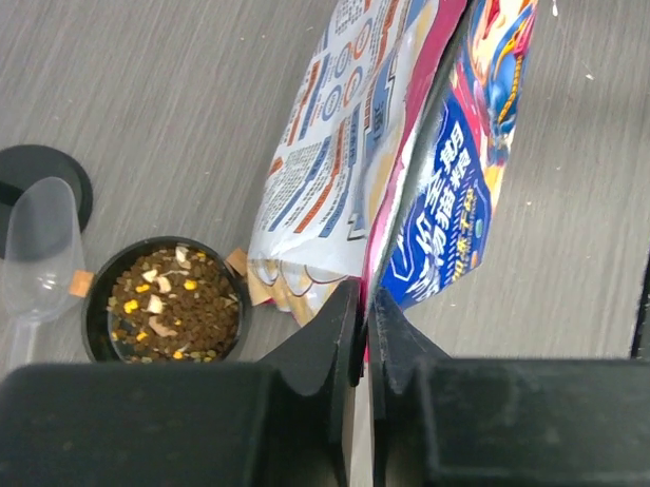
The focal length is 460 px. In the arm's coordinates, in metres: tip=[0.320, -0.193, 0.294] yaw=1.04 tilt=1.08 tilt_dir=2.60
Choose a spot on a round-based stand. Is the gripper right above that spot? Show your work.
Round-based stand: pixel (21, 164)
Going straight down, the gripper lands at: (359, 318)
Error right in the image ≈ -0.311 m
Error up in the image ≈ 0.139 m
Image right, in the arm's axes = (cos(yaw), sin(yaw)) = (cos(1.04), sin(1.04)) = (0.506, 0.862)
Image up, in the arm's axes = (-sin(yaw), cos(yaw)) = (-0.862, 0.506)
Move = error right * image right + error up * image up = -0.311 * (0.506, 0.862) + 0.139 * (-0.862, 0.506) = (-0.277, -0.198) m
Target = tip + move = (0.320, -0.193) + (-0.277, -0.198) = (0.043, -0.391) m
Length of the move = sqrt((-0.277)^2 + (-0.198)^2) = 0.340 m
Lined up (within 0.02 m)? 0.340 >= 0.02, so no
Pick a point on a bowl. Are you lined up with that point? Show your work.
Bowl: pixel (102, 350)
Going straight down, the gripper lands at: (359, 318)
Error right in the image ≈ -0.210 m
Error up in the image ≈ -0.027 m
Image right, in the arm's axes = (cos(yaw), sin(yaw)) = (cos(1.04), sin(1.04)) = (0.506, 0.862)
Image up, in the arm's axes = (-sin(yaw), cos(yaw)) = (-0.862, 0.506)
Move = error right * image right + error up * image up = -0.210 * (0.506, 0.862) + (-0.027) * (-0.862, 0.506) = (-0.083, -0.195) m
Target = tip + move = (0.320, -0.193) + (-0.083, -0.195) = (0.237, -0.388) m
Length of the move = sqrt((-0.083)^2 + (-0.195)^2) = 0.212 m
Lined up (within 0.02 m)? 0.212 >= 0.02, so no
